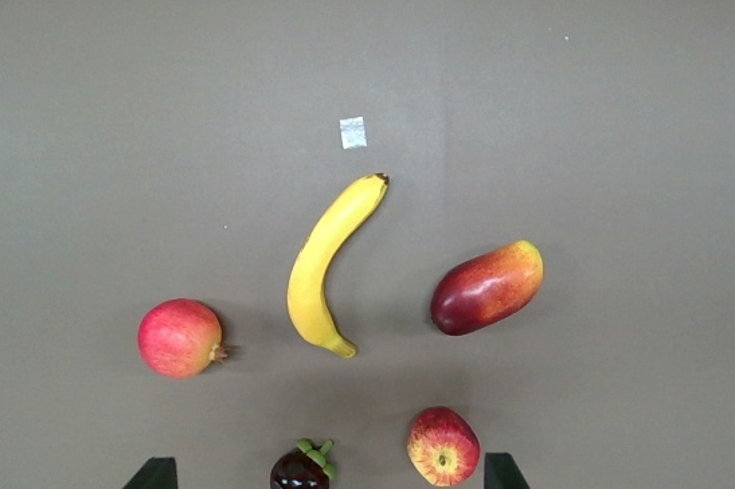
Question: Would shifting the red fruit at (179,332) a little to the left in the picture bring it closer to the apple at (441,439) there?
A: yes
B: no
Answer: B

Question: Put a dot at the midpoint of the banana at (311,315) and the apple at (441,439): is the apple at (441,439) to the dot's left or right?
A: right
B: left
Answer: A

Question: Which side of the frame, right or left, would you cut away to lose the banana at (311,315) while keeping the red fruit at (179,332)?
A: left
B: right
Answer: B

